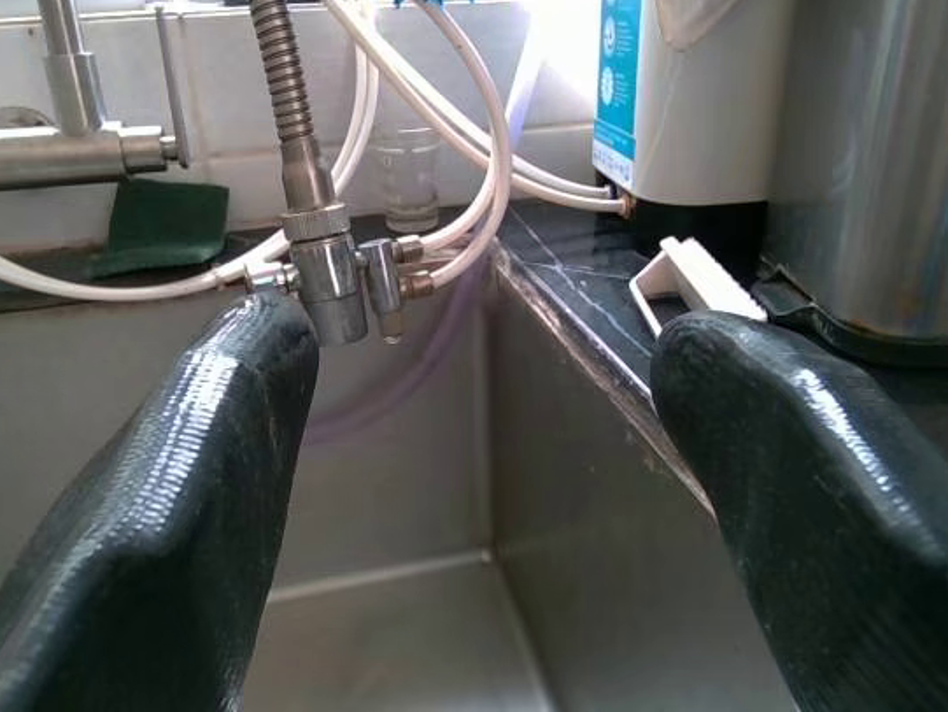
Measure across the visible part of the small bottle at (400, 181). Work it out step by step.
Real span ≈ 3.2 cm
Endpoints: (379, 181), (435, 181)
Span in pixels = 435 - 379 = 56 px
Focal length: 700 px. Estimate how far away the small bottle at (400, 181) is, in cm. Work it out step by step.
Distance from the camera = focal length · real span / span in pixels = 700 · 3.2 / 56 = 40.0 cm
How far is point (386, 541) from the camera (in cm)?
46.2
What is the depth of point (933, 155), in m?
0.219
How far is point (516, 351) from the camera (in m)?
0.349
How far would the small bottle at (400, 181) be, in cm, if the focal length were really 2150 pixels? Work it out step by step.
Distance from the camera = focal length · real span / span in pixels = 2150 · 3.2 / 56 = 122.9 cm
